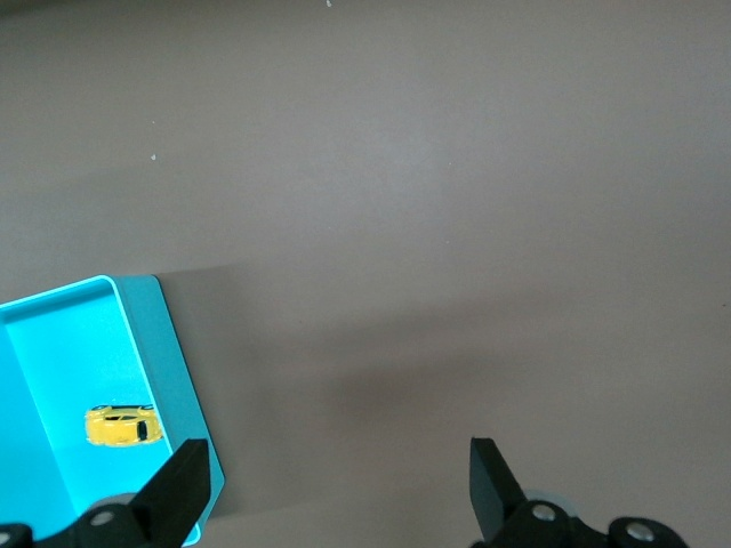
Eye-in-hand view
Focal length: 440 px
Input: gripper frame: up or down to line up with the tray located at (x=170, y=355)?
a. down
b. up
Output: a.
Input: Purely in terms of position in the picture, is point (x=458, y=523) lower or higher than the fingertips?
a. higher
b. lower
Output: b.
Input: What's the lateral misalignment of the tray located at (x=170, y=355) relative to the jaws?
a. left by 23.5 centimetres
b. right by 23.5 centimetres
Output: a.
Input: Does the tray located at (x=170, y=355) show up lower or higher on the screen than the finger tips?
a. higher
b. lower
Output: a.
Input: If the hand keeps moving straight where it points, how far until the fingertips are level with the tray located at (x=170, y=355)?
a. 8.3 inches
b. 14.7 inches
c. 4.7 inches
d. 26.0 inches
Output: b.
